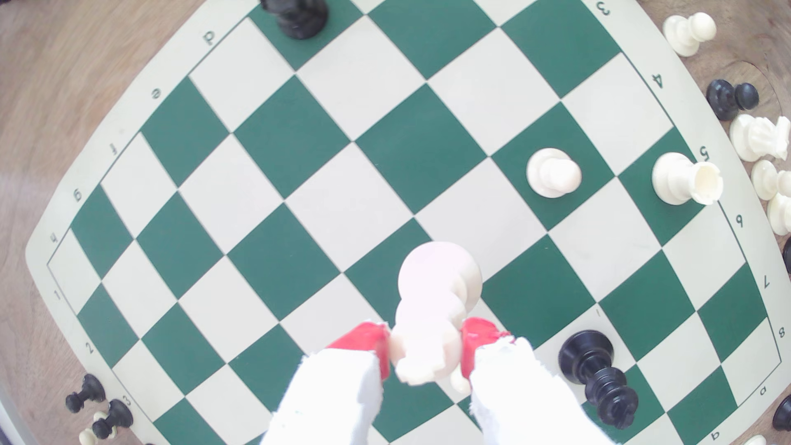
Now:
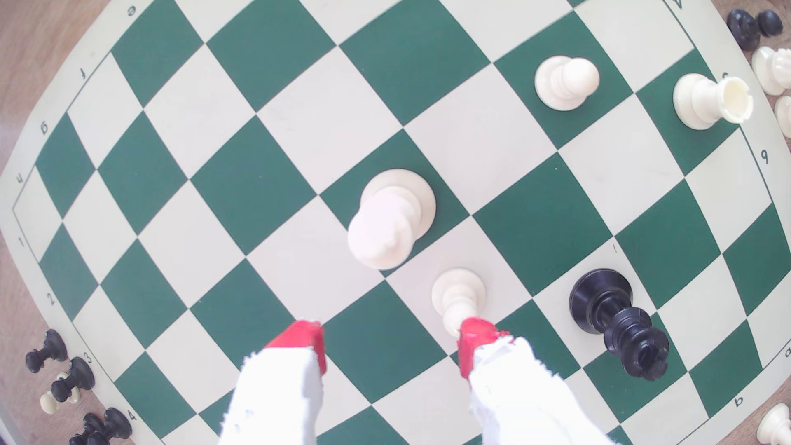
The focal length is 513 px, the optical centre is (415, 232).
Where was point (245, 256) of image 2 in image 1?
[278, 322]
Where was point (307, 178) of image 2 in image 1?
[332, 258]
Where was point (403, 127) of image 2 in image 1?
[414, 216]
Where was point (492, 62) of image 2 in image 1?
[489, 156]
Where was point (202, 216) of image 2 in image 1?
[238, 287]
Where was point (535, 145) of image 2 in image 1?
[527, 228]
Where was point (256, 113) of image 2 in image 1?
[284, 200]
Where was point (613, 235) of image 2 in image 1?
[597, 302]
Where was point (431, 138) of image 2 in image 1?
[438, 225]
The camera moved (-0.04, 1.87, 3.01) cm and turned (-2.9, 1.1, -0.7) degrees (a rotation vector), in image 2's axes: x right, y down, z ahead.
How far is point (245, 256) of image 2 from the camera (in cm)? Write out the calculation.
In image 1: (278, 322)
Lens distortion: too large to triangulate
Estimated depth ≈ 18.1 cm
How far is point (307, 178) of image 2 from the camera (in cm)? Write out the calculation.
In image 1: (332, 258)
Lens distortion: small
Without the rotation = (332, 258) rotated by (2.9, -1.1, 0.7) degrees = (322, 231)
Parallax in y = 231 − 178 = 53 px
Pixels from centre = 231 − 232 = -1 px
Depth = (focal length × move down − pixels from centre × move ahead) / parallax = (513 × 1.87 − (-1) × 3.01) / 53 = (959.31 − (-3.01)) / 53 = 962.32 / 53 = 18.2 cm
